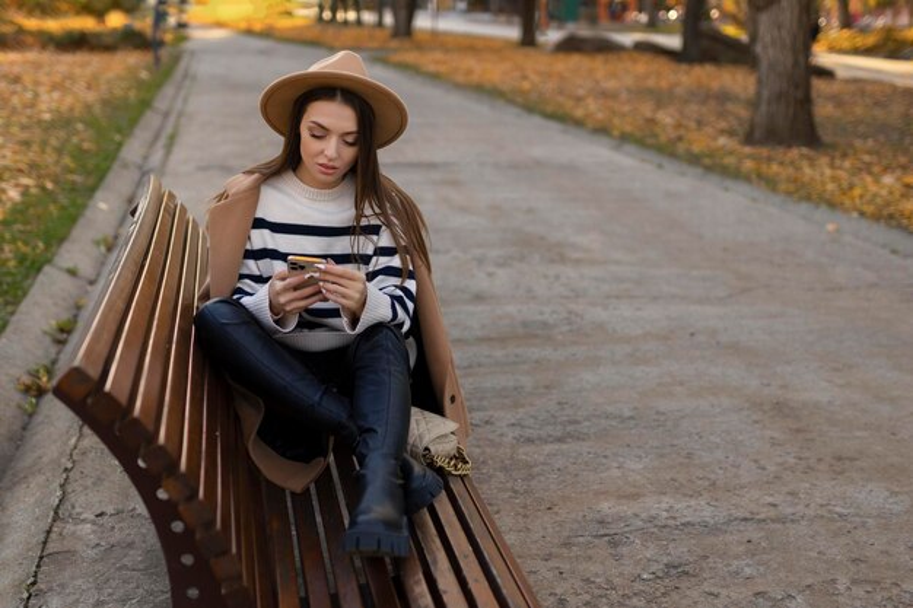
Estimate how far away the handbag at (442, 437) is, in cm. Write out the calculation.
Opposite edges: (412, 407), (469, 474)
Actual size ≈ 24.1 cm
Size in the image = √((469 − 412)² + (474 − 407)²) = 88 px
Focal length ≈ 1160 px
Depth = focal length × actual size / size in the image = 1160 × 24.1 / 88 = 317.7 cm
